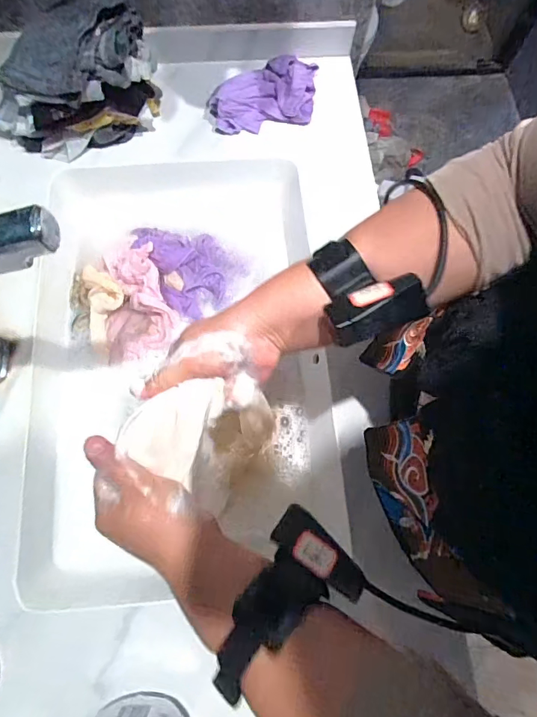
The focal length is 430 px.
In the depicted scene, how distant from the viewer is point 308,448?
1.787 feet

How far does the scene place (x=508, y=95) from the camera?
1619 mm

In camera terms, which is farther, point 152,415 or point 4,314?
point 4,314

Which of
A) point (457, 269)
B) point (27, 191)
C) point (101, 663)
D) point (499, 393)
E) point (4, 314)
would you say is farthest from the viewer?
point (27, 191)

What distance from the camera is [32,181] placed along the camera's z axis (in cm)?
58.1

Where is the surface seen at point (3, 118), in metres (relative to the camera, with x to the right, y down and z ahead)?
(-0.361, -0.328, 0.569)

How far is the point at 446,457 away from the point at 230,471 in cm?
28.9

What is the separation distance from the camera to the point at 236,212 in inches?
26.05

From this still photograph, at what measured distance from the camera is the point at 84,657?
0.439 metres

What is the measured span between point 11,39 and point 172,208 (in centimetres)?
31.0

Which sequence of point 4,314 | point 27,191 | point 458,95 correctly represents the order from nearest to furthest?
point 4,314, point 27,191, point 458,95

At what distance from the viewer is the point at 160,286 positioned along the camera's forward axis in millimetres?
590

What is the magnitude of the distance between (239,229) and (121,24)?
0.976ft

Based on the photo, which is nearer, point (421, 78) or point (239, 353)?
point (239, 353)

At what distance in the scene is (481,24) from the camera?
1.716m

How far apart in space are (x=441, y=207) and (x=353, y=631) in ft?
0.977

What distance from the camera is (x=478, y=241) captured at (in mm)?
315

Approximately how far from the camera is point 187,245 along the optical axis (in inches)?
23.87

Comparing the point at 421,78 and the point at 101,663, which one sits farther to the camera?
the point at 421,78

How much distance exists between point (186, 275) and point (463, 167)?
0.388 m

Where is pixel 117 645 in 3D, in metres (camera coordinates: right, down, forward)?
(-0.148, 0.279, 0.441)

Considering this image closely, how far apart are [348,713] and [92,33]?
659 mm

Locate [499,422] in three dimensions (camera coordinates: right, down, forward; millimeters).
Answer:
(153, 42, 293)
